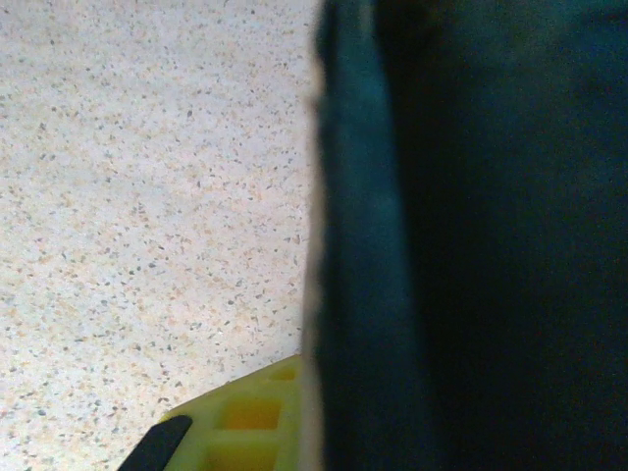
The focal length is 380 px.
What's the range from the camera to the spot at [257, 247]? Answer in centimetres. ~22.6 cm
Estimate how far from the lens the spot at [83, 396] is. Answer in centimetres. ~19.8 cm
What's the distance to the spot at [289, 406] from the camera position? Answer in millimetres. ~71 mm
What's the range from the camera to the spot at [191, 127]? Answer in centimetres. ~25.9 cm
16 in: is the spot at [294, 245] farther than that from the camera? no
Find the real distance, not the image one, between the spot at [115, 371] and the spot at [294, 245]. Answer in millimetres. ~118 mm
